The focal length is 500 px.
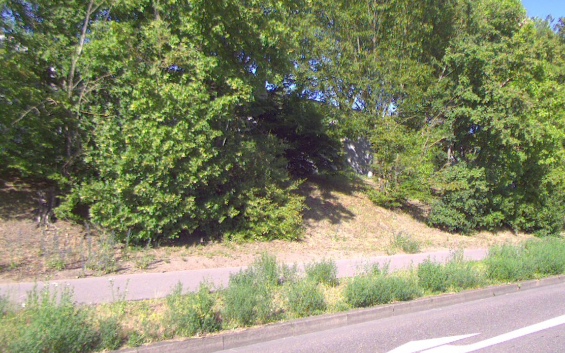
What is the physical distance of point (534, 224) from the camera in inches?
820

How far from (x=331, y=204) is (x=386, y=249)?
322 cm

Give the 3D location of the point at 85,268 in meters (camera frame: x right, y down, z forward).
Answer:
(-3.48, 1.57, 8.92)

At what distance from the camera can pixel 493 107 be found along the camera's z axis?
16286 mm

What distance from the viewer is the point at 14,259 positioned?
28.5 feet

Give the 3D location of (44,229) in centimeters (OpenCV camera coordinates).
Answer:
(-474, 103, 1014)

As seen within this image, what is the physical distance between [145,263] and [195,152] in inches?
97.8

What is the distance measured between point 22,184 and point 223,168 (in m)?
4.55

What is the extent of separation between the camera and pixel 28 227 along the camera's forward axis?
1001 centimetres

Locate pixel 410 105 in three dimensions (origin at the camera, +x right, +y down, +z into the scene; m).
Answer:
(5.58, -2.94, 22.08)

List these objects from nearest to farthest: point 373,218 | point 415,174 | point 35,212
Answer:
point 35,212, point 373,218, point 415,174

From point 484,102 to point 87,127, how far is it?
45.2 ft

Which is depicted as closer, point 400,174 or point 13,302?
point 13,302

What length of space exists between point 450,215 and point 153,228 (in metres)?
11.5

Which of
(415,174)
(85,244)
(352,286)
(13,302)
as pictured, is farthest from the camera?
(415,174)

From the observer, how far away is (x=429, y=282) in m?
8.47

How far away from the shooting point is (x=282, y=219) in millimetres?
13364

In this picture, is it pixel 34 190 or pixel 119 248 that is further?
pixel 34 190

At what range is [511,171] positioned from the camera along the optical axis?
59.2 ft

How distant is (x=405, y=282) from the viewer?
787cm

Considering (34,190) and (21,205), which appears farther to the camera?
(34,190)

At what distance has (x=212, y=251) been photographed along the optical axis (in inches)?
428

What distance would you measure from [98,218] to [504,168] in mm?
14282
